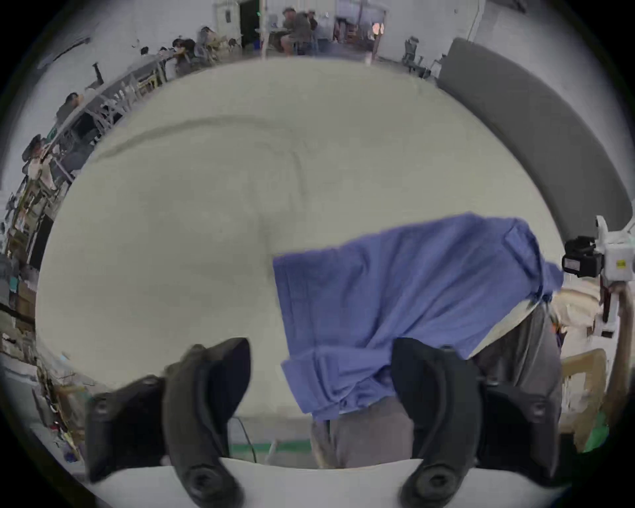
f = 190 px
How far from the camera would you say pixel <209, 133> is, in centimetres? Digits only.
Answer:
28.8
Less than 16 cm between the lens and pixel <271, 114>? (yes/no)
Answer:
No
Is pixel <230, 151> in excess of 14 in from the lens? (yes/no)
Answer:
No
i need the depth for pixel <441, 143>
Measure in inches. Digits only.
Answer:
14.1
